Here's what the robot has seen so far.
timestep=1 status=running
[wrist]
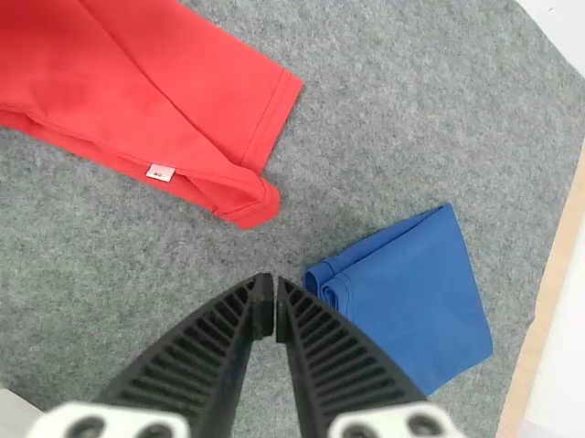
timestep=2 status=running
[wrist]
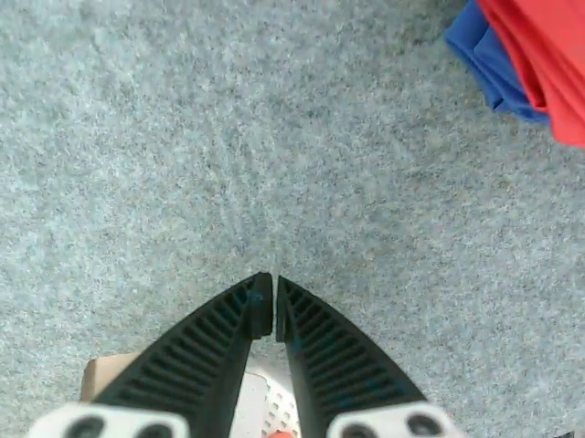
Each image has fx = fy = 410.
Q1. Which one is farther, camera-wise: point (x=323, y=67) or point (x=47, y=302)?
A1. The farther one is point (x=47, y=302).

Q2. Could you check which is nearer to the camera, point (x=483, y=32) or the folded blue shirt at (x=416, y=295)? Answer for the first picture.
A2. The folded blue shirt at (x=416, y=295) is the nearer one.

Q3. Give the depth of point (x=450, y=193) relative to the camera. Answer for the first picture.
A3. Point (x=450, y=193) sits about 41.5 cm away.

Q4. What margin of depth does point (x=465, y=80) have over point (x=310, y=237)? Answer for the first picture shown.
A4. Close to 7.9 cm.

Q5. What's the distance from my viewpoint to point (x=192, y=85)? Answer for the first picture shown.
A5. 30.0 cm, roughly.

